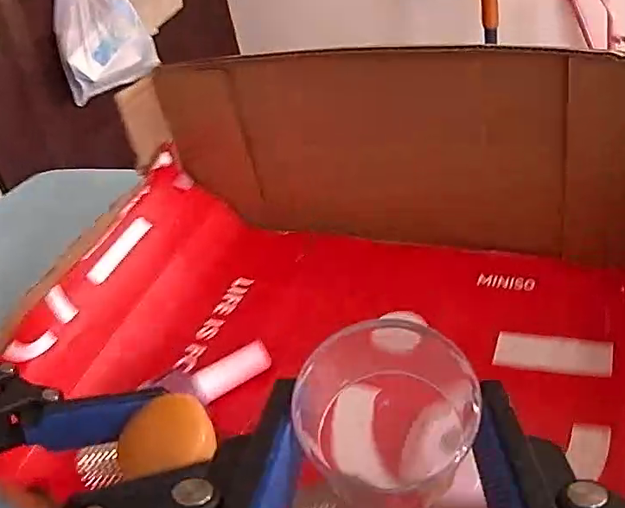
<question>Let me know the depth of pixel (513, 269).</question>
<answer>~30.8 centimetres</answer>
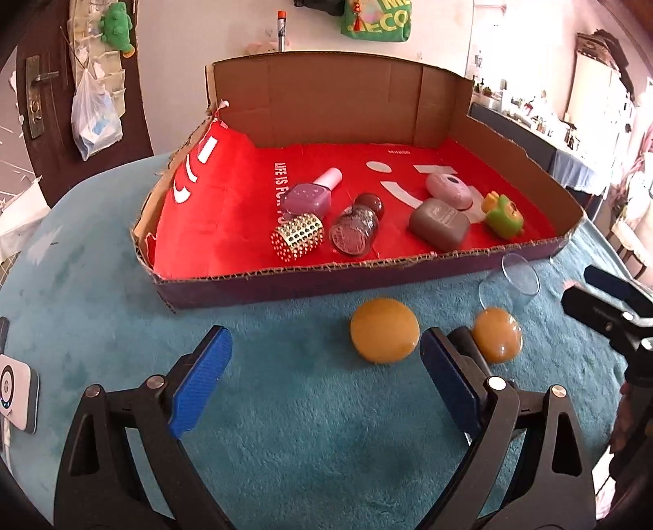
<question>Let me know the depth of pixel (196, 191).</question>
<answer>~18.3 centimetres</answer>
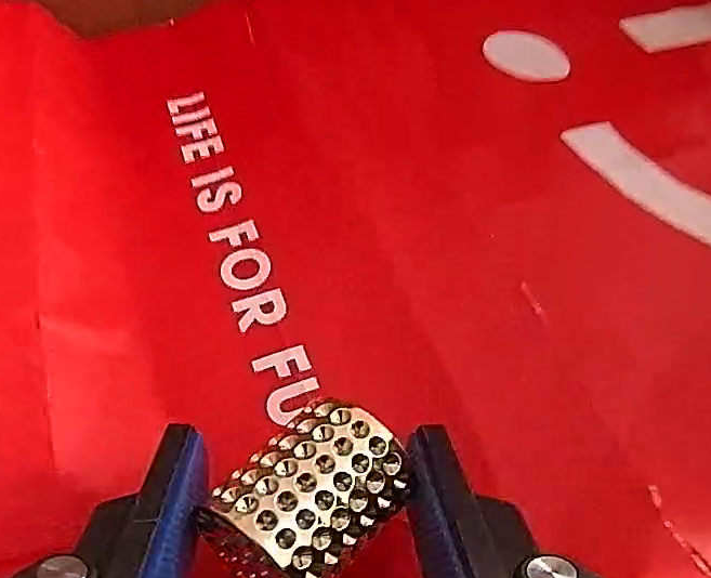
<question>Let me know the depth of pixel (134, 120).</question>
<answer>~20.2 centimetres</answer>
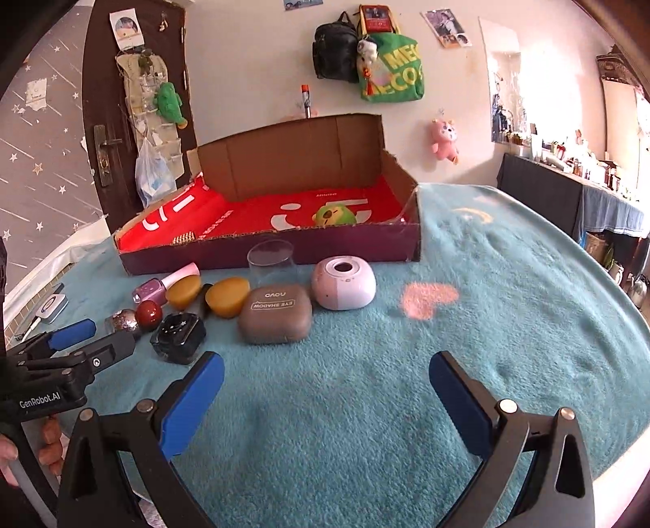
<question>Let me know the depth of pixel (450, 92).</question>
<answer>~91.9 centimetres</answer>
